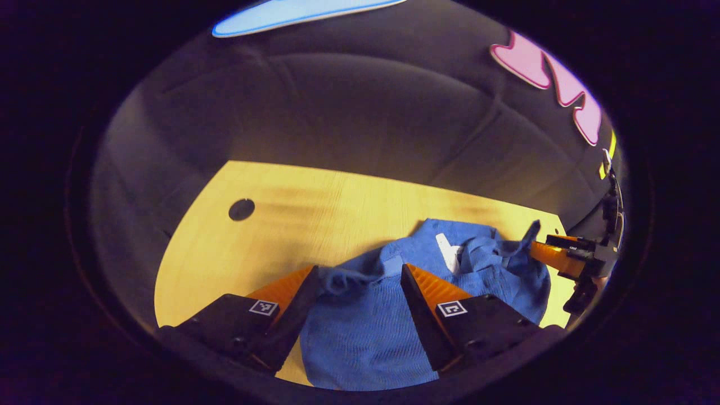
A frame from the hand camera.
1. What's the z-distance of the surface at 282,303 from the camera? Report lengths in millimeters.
81 millimeters or so.
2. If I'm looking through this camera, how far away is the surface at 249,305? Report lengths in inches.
Roughly 2.6 inches.
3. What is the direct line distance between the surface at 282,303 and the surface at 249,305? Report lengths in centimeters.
I'd say 2.0 centimeters.
